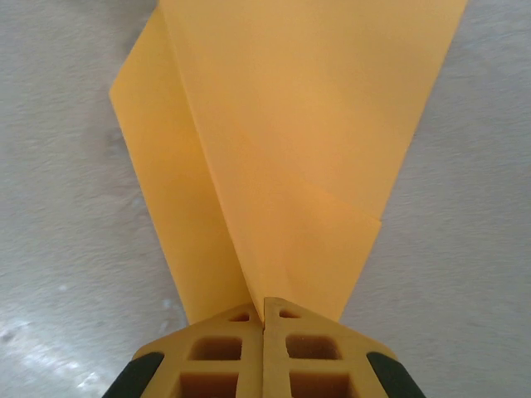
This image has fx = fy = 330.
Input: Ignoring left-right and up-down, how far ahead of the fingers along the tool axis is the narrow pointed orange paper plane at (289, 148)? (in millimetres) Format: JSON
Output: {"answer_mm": 36}
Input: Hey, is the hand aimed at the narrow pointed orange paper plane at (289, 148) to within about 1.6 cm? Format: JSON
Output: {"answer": false}
